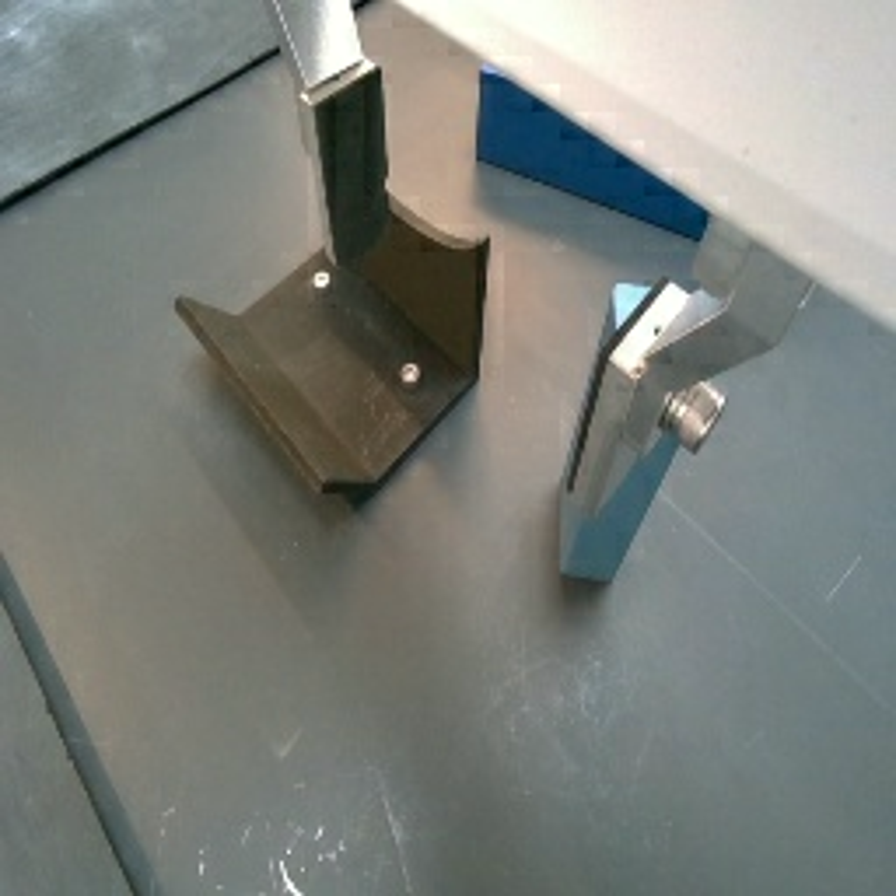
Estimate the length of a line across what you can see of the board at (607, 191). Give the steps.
True size ≈ 14.7 cm
Edges: (480, 111), (679, 236)
Size in pixels = √((679 - 480)² + (236 - 111)²) = 235 px
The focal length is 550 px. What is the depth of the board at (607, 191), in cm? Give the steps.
Distance = focal length · true size / size in pixels = 550 · 14.7 / 235 = 34.4 cm
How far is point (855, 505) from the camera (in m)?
0.271
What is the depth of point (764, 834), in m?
0.209
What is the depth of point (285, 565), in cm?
25.6
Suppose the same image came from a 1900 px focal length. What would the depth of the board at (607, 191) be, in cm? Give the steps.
Distance = focal length · true size / size in pixels = 1900 · 14.7 / 235 = 118.9 cm
